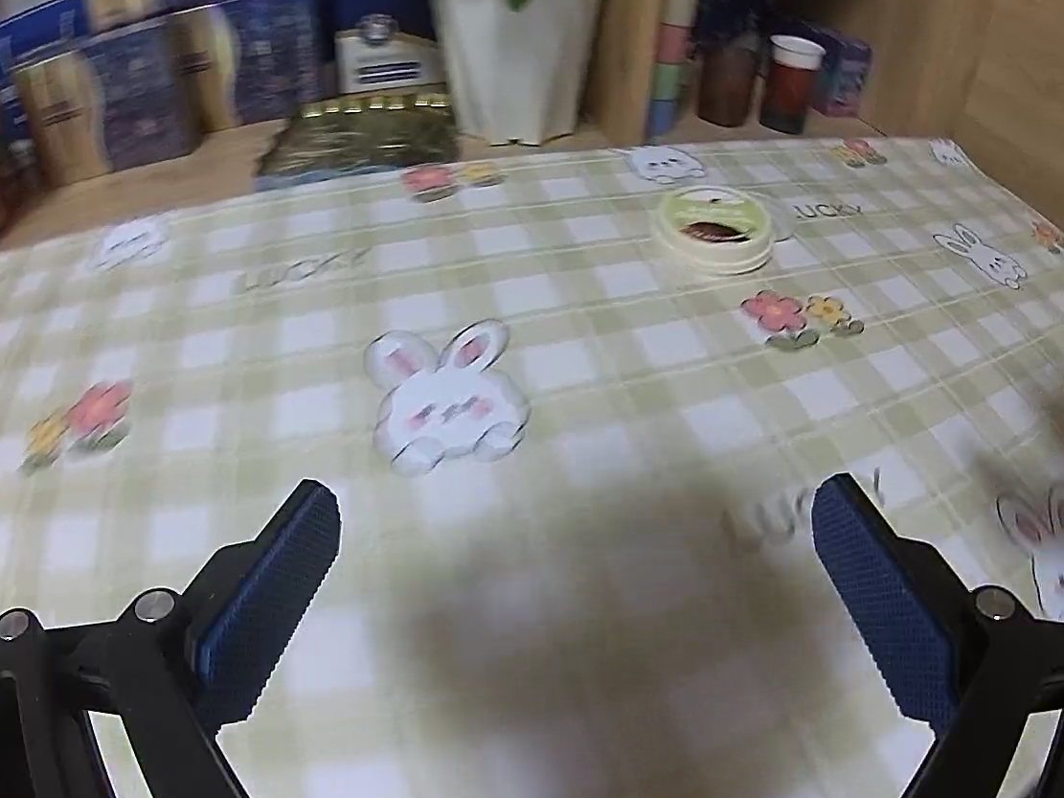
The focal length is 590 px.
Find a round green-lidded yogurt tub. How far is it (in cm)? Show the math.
Pixel: (716, 231)
Edges: (653, 230), (774, 230)
Apparent size = 774 - 653 = 121 px
True size ≈ 8.5 cm
Depth = focal length × true size / apparent size = 590 × 8.5 / 121 = 41.4 cm
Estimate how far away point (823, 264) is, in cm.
40.6
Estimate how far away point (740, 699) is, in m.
0.18
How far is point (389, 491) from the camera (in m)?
0.24
